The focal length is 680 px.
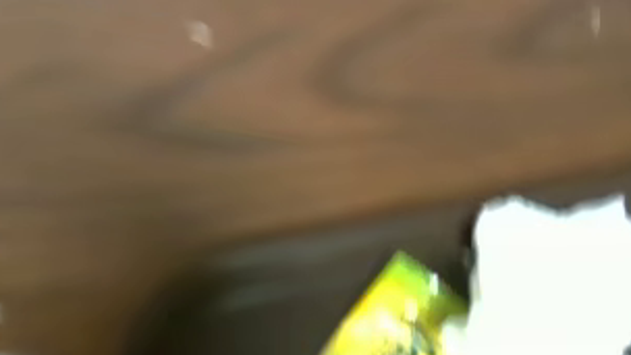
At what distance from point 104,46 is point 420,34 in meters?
0.16

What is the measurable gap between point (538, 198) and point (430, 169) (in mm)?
50

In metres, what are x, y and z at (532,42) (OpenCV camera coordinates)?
(0.116, -0.071, 0.369)

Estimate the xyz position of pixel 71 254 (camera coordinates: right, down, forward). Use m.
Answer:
(-0.096, 0.030, 0.262)

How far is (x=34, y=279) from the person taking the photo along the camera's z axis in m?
0.25

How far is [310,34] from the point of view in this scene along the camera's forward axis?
34.9 centimetres

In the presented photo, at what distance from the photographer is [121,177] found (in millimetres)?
285

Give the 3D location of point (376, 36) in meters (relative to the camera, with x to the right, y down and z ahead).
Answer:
(0.031, -0.072, 0.355)

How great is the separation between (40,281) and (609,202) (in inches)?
9.62

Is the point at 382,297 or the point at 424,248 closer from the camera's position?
the point at 382,297

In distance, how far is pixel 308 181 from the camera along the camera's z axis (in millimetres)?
297

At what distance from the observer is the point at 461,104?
1.103 ft

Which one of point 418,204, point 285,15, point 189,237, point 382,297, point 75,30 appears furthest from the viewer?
point 285,15

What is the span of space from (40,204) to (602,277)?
9.06 inches

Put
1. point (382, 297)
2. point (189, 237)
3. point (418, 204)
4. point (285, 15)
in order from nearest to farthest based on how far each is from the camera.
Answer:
1. point (382, 297)
2. point (189, 237)
3. point (418, 204)
4. point (285, 15)

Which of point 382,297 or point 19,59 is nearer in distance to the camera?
point 382,297

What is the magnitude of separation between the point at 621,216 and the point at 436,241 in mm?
83

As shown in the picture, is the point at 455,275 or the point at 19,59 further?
the point at 19,59

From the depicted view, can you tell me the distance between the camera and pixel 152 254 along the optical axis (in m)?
0.27

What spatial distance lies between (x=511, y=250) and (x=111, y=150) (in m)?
0.17

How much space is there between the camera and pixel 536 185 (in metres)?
0.31

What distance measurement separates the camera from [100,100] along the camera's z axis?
0.31 meters

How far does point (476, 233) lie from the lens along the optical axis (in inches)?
10.34
